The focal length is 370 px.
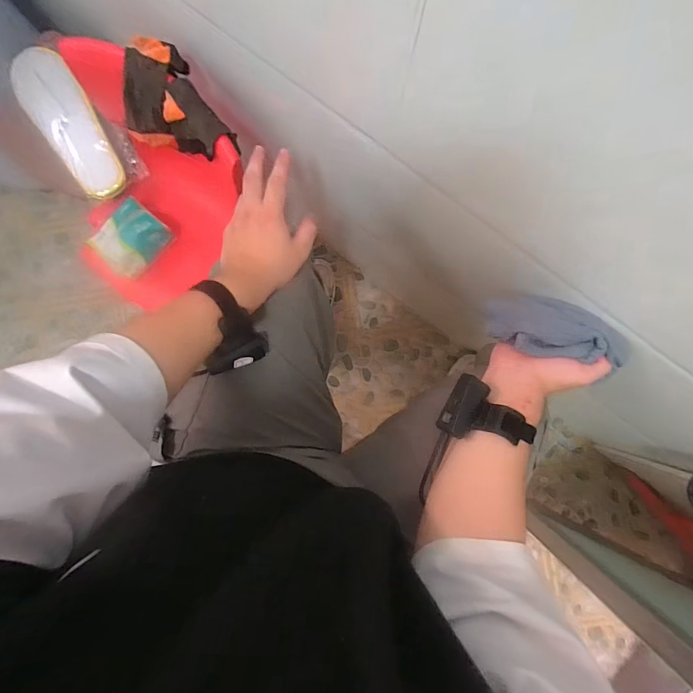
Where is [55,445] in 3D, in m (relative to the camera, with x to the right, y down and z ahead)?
(-0.197, 0.067, 0.247)

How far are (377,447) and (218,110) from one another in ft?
2.031

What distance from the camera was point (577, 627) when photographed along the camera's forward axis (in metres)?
0.983

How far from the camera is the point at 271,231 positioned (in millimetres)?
421

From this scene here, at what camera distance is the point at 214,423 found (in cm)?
45.7

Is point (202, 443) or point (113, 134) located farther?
point (113, 134)

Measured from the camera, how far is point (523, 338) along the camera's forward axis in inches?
17.05

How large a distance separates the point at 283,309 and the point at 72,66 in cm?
45.8

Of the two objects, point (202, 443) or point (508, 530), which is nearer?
point (508, 530)

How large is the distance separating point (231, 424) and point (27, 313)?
87.0 centimetres

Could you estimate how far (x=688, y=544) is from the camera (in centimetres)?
100.8

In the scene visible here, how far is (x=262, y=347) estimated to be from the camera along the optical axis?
0.456m

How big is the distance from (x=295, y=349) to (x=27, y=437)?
0.295 meters

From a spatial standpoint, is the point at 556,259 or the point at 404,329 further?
the point at 404,329

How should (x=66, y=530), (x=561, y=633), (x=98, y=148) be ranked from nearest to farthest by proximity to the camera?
1. (x=66, y=530)
2. (x=561, y=633)
3. (x=98, y=148)

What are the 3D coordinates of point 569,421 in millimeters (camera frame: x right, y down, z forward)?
(576, 195, 964)

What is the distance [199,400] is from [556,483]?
999 millimetres

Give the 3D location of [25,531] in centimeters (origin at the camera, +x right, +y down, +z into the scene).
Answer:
(-18.2, 10.5, 20.8)

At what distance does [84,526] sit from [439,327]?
0.894 meters

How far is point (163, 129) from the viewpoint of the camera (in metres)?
0.514

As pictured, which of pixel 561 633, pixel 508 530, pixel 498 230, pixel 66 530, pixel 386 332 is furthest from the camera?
pixel 386 332

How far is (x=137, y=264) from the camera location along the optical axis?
67.0cm

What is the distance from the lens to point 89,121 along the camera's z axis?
2.150ft
